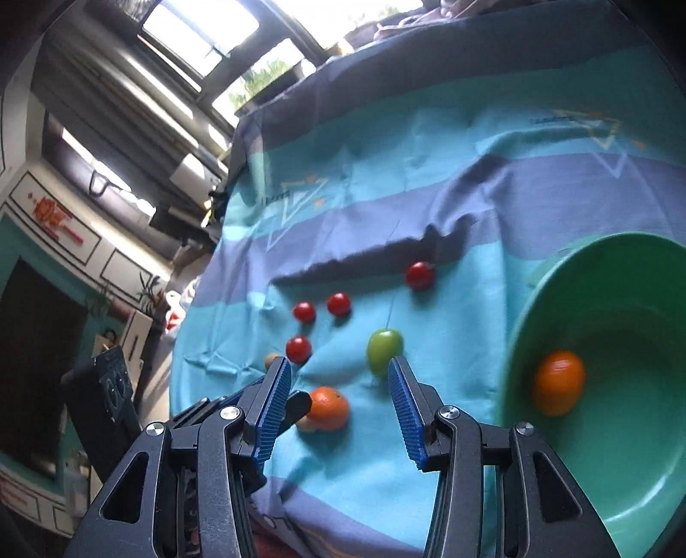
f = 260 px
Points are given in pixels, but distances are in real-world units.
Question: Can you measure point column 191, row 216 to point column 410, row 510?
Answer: 61.0 in.

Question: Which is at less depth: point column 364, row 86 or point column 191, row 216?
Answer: Point column 364, row 86.

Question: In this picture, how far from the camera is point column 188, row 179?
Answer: 39.4 in.

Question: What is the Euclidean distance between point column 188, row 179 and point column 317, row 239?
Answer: 39.9 in.

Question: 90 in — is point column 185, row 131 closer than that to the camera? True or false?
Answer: True.

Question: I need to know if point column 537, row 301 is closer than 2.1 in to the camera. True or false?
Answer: False.

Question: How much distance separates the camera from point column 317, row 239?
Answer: 15.6 in.

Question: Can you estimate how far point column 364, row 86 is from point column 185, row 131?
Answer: 41.9 in.

